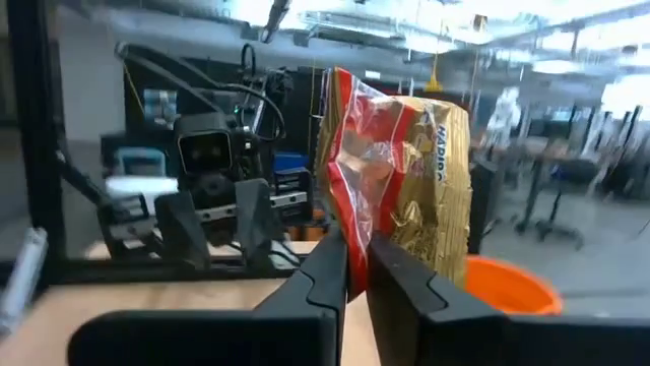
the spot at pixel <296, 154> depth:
438.6 cm.
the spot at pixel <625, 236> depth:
389.1 cm.
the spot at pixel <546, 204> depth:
400.8 cm.
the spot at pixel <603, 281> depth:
277.1 cm.
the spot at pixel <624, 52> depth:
381.5 cm.
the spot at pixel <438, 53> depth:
399.4 cm.
